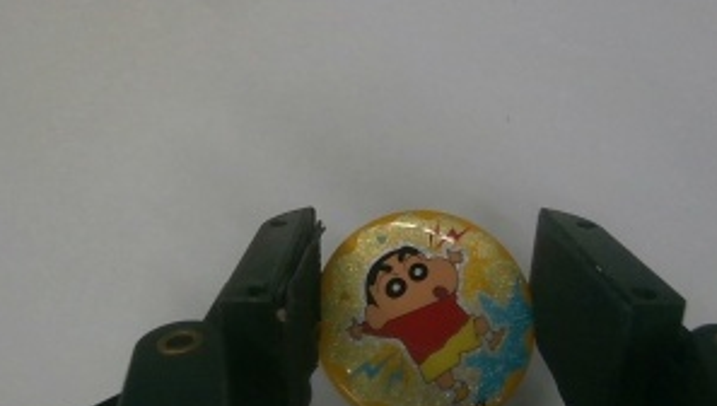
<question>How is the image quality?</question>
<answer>The image is rather dim and slightly soft.</answer>
<question>Estimate the distance between the camera and the round yellow badge near (x=423, y=320). Answer in metres. No need to be exact. Number only.</question>
<answer>0.09</answer>
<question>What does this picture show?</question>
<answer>A round, shiny object with a cartoon character on it sits between two dark gripper jaws against a plain pale grey background.</answer>
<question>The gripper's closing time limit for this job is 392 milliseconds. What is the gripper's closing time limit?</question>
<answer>392 milliseconds</answer>
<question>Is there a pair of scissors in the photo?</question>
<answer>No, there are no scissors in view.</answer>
<question>How far is the round yellow badge near (x=423, y=320) located from the point at (x=660, y=83)? Answer in metres. No need to be exact. Number only.</question>
<answer>0.13</answer>
